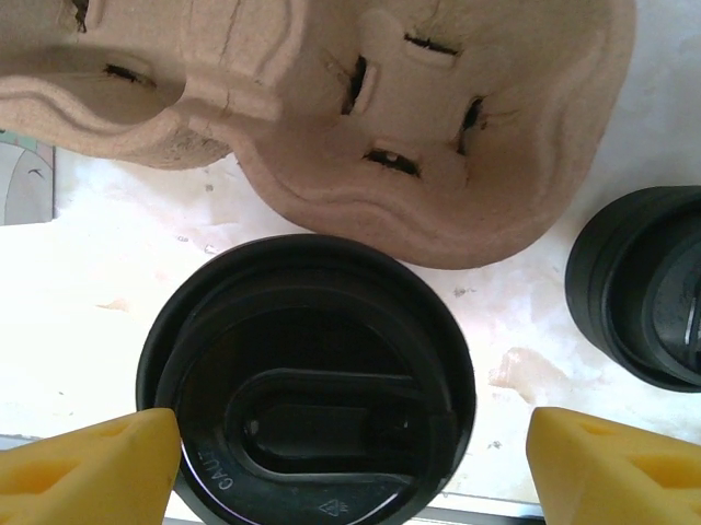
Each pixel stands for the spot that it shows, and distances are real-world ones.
(1) need distance the point at (600, 470) to the point at (256, 177)
Round it.
Solution: approximately 11 cm
(2) Give me the range from the camera to the point at (440, 428). Round it.
Solution: approximately 10 cm
(3) Estimate the distance between the camera and the point at (510, 421). Round it.
Solution: approximately 23 cm
(4) Depth reading at the point at (256, 177)? Round it.
Solution: approximately 13 cm
(5) I'm wondering how far the point at (510, 421) is from the point at (214, 443). Round it.
Solution: approximately 18 cm
